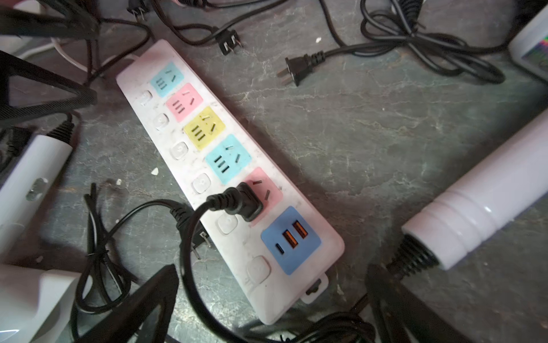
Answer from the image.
[request] How long does the power strip measure from end to end?
[reply] 12.3 in
[request] How wide is the power strip, so I know how far to open the claw?
[reply] 3.1 in
[request] Camera distance of the black plug @ column 238, row 200?
[reply] 5.4 in
